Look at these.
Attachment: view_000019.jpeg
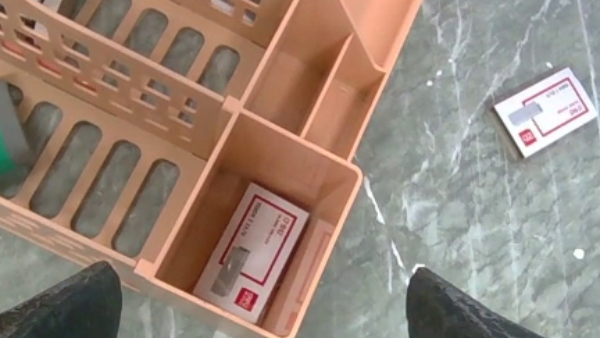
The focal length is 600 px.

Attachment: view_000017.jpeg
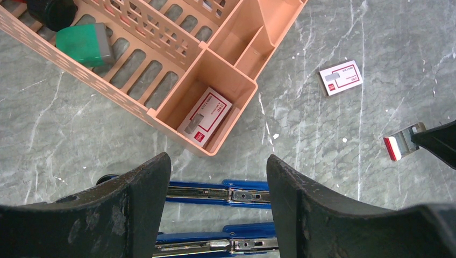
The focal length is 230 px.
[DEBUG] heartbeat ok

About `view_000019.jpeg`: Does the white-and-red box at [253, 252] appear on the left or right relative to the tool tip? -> Left
